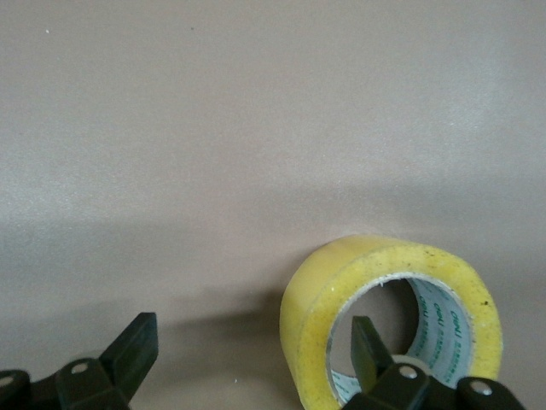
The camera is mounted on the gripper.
Is the tape inside 300 millimetres of the manipulator's finger tips? Answer yes or no. Answer: yes
